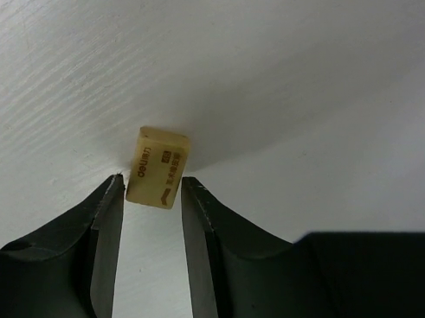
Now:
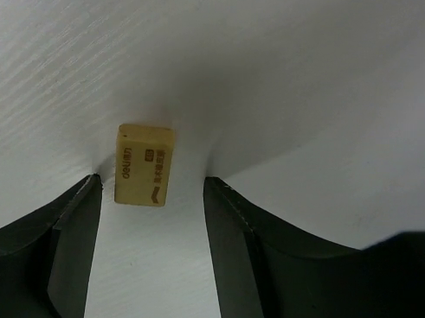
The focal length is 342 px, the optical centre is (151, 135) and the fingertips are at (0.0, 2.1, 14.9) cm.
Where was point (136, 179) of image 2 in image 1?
[150, 179]
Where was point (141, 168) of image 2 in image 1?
[156, 168]
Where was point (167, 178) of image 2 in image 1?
[178, 181]
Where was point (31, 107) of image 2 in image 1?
[58, 109]
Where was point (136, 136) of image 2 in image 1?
[156, 137]
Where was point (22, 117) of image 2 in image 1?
[48, 118]
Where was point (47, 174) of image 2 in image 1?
[67, 173]
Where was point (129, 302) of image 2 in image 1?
[136, 311]
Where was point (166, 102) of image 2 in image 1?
[180, 109]
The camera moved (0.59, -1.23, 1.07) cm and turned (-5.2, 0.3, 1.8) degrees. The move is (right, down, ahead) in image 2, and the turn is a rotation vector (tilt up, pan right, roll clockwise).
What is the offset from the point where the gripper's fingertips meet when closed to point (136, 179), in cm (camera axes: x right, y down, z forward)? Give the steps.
Match in image 1: (150, 179)
Lens distortion: small
Corrected for the turn = (150, 179) rotated by (5.2, -0.3, -1.8) degrees = (149, 148)
Shift in y = 148 − 179 = -31 px
Pixels from centre = 148 − 135 = 13 px
Depth = (focal length × move down − pixels from centre × move ahead) ÷ shift = (342 × (-1.23) − 13 × 1.07) ÷ (-31) = (-420.66 − 13.91) ÷ (-31) = -434.57 ÷ (-31) = 14.0 cm
Right of the camera = (x − centre x) × depth ÷ focal length = (136 − 151) × 14.0 ÷ 342 = -0.6 cm
Down from the camera = (y − centre y) × depth ÷ focal length = (179 − 135) × 14.0 ÷ 342 = 1.8 cm
Offset = (right, down, depth) − fingertips = (-0.6, 1.8, 14.0) − (0.0, 2.1, 14.9) = (-0.6, -0.3, -0.9) cm
Would the fingertips close on that exact spot? yes
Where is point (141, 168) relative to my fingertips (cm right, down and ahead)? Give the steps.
Match in image 1: (156, 168)
Lens distortion: small
Corrected for the turn = (156, 168) rotated by (5.2, -0.3, -1.8) degrees = (155, 137)
Shift in y = 137 − 168 = -31 px
Pixels from centre = 137 − 135 = 2 px
Depth = (focal length × move down − pixels from centre × move ahead) ÷ shift = (342 × (-1.23) − 2 × 1.07) ÷ (-31) = (-420.66 − 2.14) ÷ (-31) = -422.8 ÷ (-31) = 13.6 cm
Right of the camera = (x − centre x) × depth ÷ focal length = (141 − 151) × 13.6 ÷ 342 = -0.4 cm
Down from the camera = (y − centre y) × depth ÷ focal length = (168 − 135) × 13.6 ÷ 342 = 1.3 cm
Offset = (right, down, depth) − fingertips = (-0.4, 1.3, 13.6) − (0.0, 2.1, 14.9) = (-0.4, -0.8, -1.3) cm
Would the fingertips close on that exact spot? maybe
